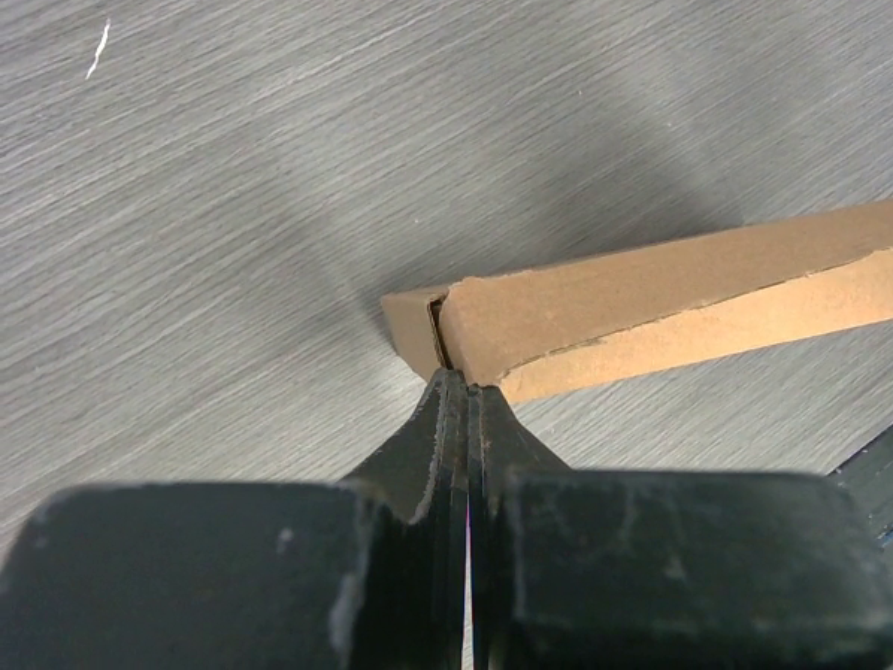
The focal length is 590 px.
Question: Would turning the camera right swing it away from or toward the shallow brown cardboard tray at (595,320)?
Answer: toward

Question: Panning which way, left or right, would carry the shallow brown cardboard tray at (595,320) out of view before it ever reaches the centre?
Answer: left

